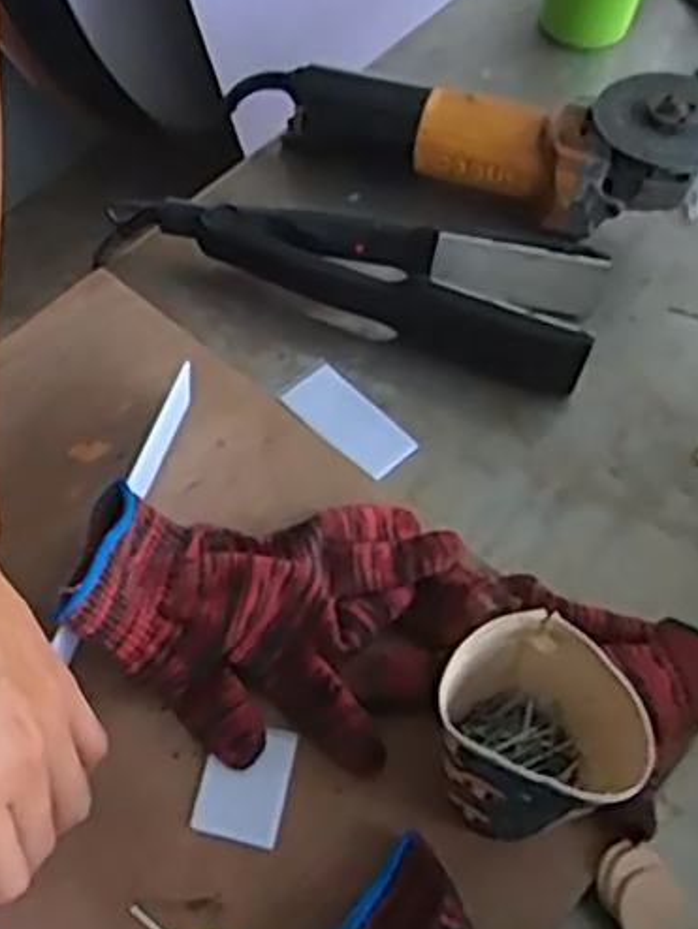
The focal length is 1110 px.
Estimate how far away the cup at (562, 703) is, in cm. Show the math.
Opposite edges: (529, 609), (527, 839)
Physical size: about 9.8 cm
Size in pixels = sqrt((529 - 527)^2 + (839 - 609)^2) = 230 px
Distance = focal length * physical size / size in pixels = 1110 * 9.8 / 230 = 47.3 cm
